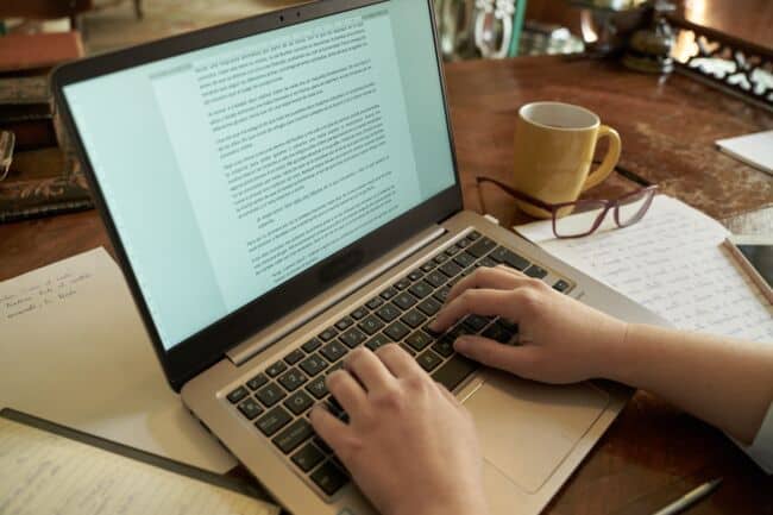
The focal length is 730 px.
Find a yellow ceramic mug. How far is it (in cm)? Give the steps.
Pixel: (559, 152)
Opposite edges: (526, 212), (584, 108)
Span in the image = √((584 − 526)² + (212 − 108)²) = 119 px
Actual span ≈ 10.9 cm
Depth = focal length × actual span / span in the image = 730 × 10.9 / 119 = 66.9 cm
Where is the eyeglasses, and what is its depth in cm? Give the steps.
Pixel: (583, 208)
Opposite edges: (481, 203), (645, 213)
Span in the image = √((645 − 481)² + (213 − 203)²) = 164 px
Actual span ≈ 15.8 cm
Depth = focal length × actual span / span in the image = 730 × 15.8 / 164 = 70.3 cm
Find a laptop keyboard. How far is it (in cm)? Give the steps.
Pixel: (374, 331)
Opposite edges: (262, 433), (514, 252)
Span in the image = √((514 − 262)² + (433 − 252)²) = 310 px
Actual span ≈ 21.6 cm
Depth = focal length × actual span / span in the image = 730 × 21.6 / 310 = 50.9 cm
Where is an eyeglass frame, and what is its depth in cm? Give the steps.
Pixel: (576, 202)
Opposite edges: (478, 195), (647, 209)
Span in the image = √((647 − 478)² + (209 − 195)²) = 170 px
Actual span ≈ 15.6 cm
Depth = focal length × actual span / span in the image = 730 × 15.6 / 170 = 67.0 cm
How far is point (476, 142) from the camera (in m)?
0.832
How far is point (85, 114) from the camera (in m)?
0.417
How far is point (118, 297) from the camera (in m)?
0.579
